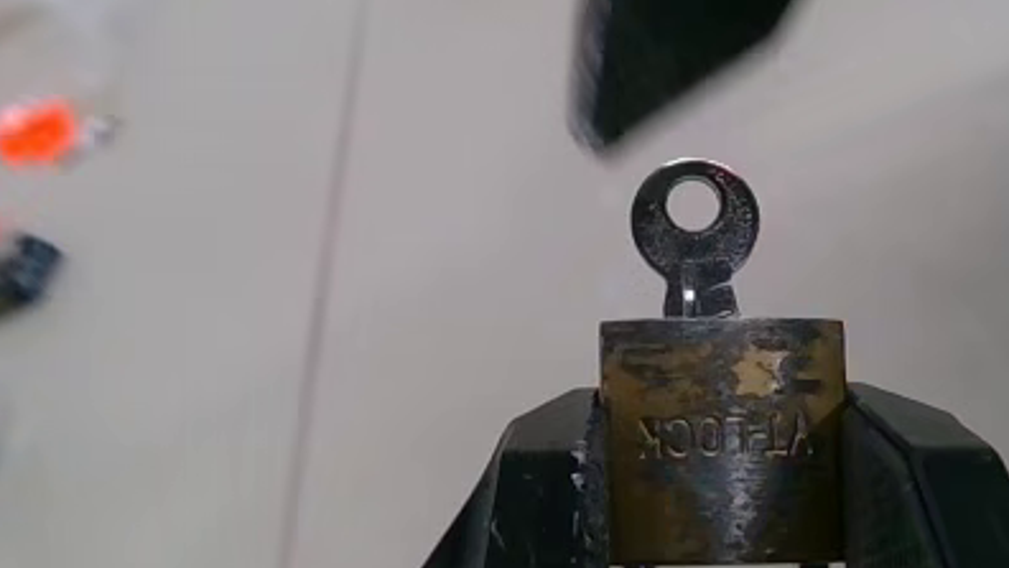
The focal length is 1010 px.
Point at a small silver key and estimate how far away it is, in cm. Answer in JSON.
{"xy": [696, 233], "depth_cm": 10.7}
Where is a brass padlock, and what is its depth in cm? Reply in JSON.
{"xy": [722, 439], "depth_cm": 9.7}
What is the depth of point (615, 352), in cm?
10.0
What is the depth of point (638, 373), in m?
0.099
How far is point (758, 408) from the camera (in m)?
0.098
